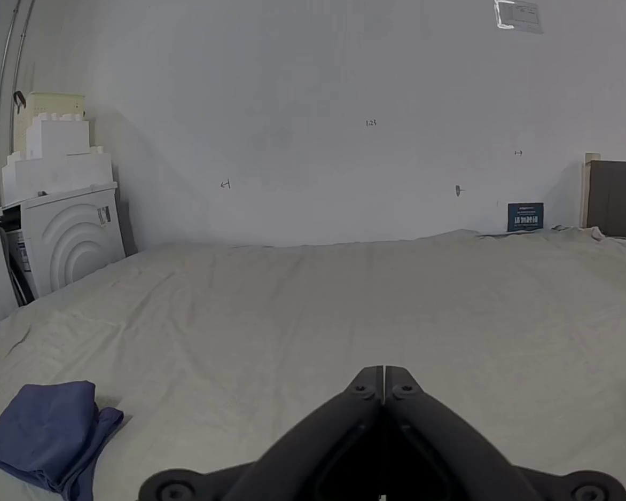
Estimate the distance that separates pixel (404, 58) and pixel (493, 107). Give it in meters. 0.415 meters
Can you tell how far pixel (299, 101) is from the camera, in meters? 1.132 meters
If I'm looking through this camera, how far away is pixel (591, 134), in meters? 0.862 meters
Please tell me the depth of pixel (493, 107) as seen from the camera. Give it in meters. 0.961 meters
